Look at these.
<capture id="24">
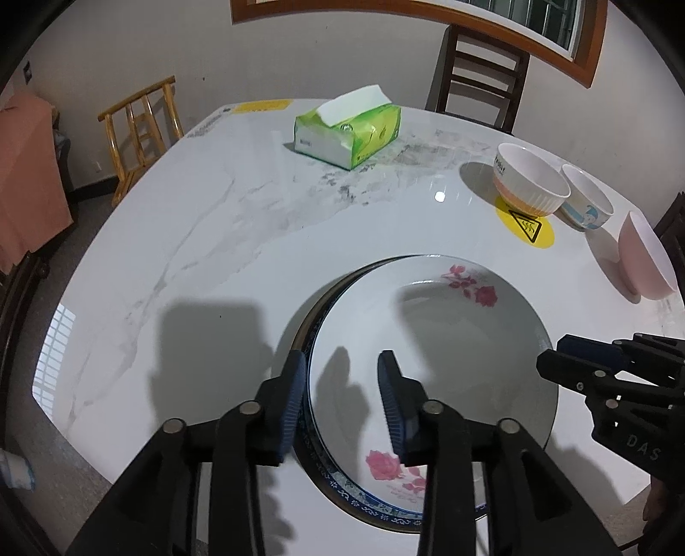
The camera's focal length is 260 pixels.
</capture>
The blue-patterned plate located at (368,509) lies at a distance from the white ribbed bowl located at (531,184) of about 33.2 cm.
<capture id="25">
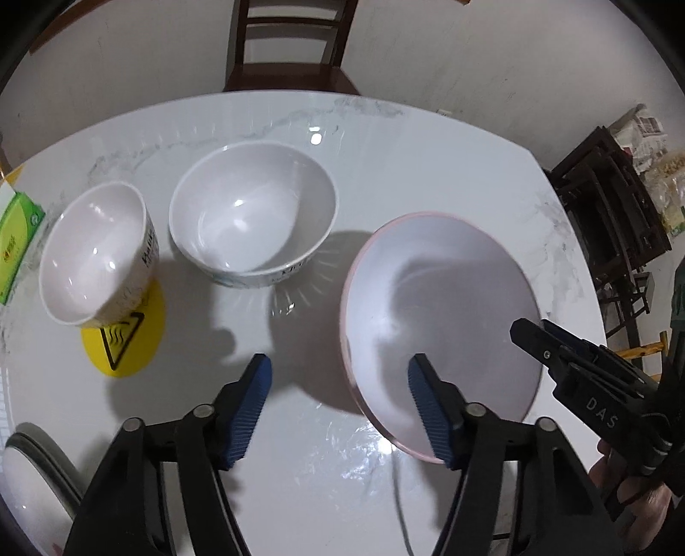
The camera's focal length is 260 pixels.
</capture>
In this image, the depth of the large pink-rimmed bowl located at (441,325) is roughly 20.4 cm.
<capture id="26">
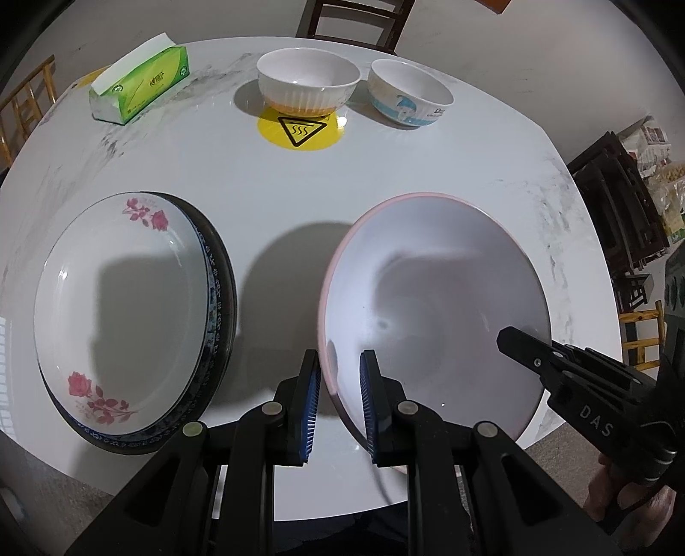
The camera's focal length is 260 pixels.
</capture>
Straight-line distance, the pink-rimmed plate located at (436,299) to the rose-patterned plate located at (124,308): 24.0 cm.
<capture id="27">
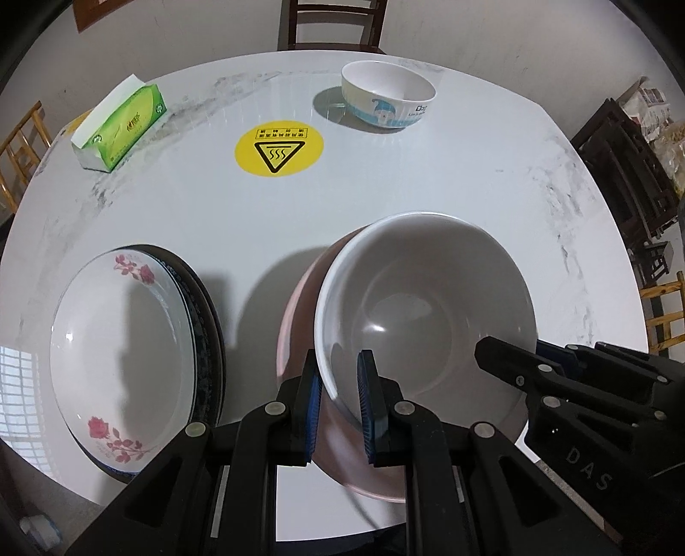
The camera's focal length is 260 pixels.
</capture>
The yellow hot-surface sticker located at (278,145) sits 25.3 cm from the camera.
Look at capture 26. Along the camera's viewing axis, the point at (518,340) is 13.8 cm out.
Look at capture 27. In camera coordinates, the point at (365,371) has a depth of 10.0 cm.
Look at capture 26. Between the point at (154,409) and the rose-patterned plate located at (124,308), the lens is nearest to the point at (154,409).
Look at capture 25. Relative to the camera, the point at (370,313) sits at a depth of 19.0 cm.
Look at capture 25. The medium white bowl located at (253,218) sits 21.8 cm from the camera.
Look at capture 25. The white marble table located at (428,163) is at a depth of 30.0 cm.
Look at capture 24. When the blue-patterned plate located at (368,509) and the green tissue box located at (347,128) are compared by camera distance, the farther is the green tissue box.
